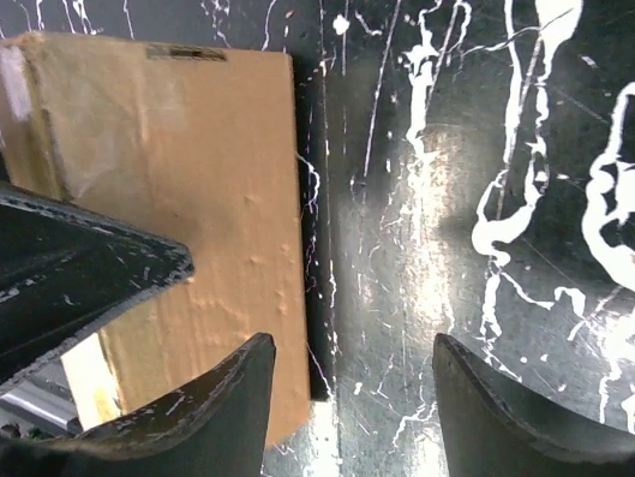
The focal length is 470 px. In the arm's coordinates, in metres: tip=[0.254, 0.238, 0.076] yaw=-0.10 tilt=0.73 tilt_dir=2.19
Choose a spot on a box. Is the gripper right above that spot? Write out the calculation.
Box: at (168, 138)
Spot straight below the gripper: (435, 287)
Offset right in the image: about -0.073 m
Offset up in the image: about 0.063 m
Image right, in the arm's axes = (cos(yaw), sin(yaw)) = (cos(-0.10), sin(-0.10)) = (0.995, -0.100)
Image up, in the arm's axes = (-sin(yaw), cos(yaw)) = (0.100, 0.995)
Move = offset right * image right + offset up * image up = -0.073 * (0.995, -0.100) + 0.063 * (0.100, 0.995) = (-0.066, 0.070) m
New position = tip + move = (0.254, 0.238) + (-0.066, 0.070) = (0.188, 0.308) m
Distance to move = sqrt((-0.066)^2 + 0.070^2) = 0.096 m
Lined up (within 0.02 m)? 0.096 >= 0.02, so no
